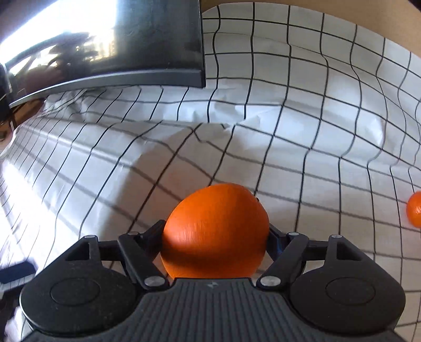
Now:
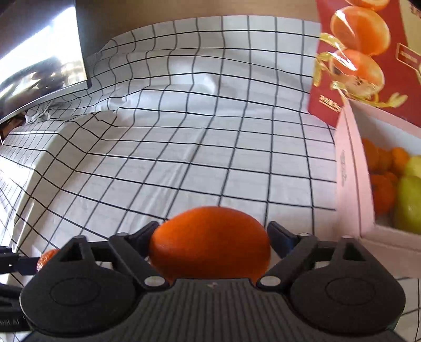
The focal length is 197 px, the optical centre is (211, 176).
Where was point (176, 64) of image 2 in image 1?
[340, 85]
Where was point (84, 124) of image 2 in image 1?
[179, 149]
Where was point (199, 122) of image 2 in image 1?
[360, 179]
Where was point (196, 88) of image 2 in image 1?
[361, 131]
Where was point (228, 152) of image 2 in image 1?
[397, 236]
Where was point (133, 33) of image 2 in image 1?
[256, 5]
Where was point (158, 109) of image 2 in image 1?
[311, 147]
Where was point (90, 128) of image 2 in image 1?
[192, 158]
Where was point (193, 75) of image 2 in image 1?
[359, 111]
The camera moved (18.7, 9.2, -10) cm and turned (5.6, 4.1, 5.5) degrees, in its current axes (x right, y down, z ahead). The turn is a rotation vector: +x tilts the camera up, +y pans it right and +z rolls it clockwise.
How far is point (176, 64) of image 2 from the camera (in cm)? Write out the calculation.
In image 1: (340, 85)
Lens distortion: too large to triangulate
Depth by eye ≈ 29.5 cm
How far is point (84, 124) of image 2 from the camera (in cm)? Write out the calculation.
In image 1: (179, 149)
Lens distortion: too large to triangulate
Depth by eye ≈ 29.9 cm
